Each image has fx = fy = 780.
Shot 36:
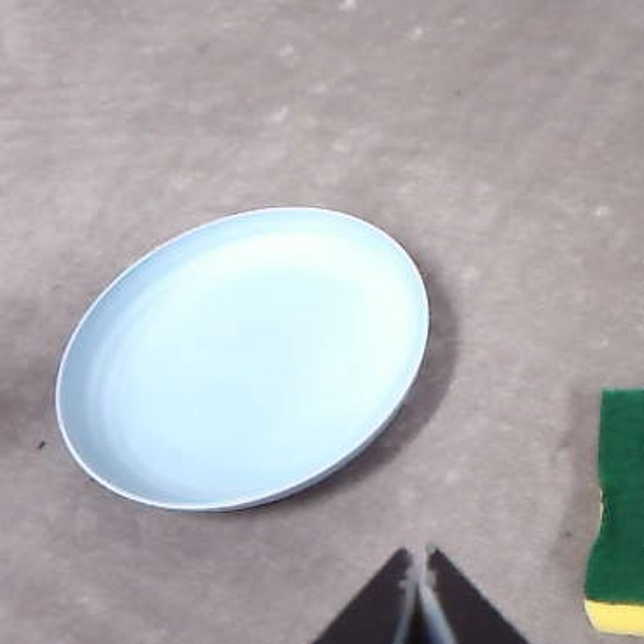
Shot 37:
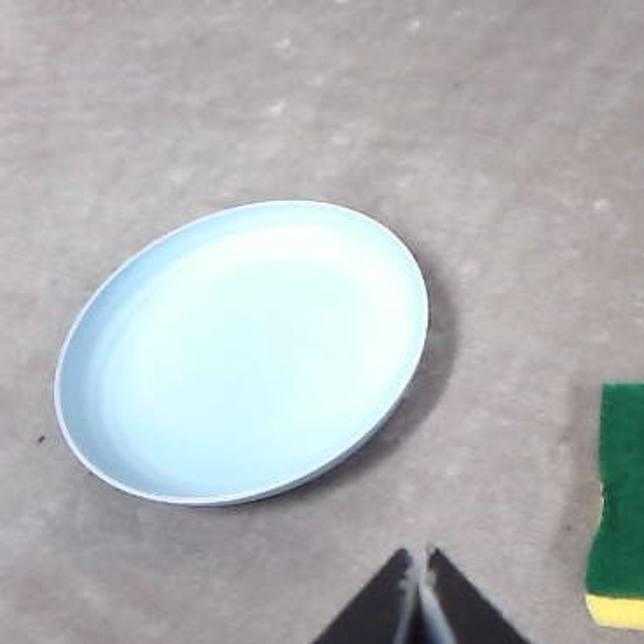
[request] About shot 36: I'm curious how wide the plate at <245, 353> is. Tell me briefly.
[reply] About 19.6 centimeters across.
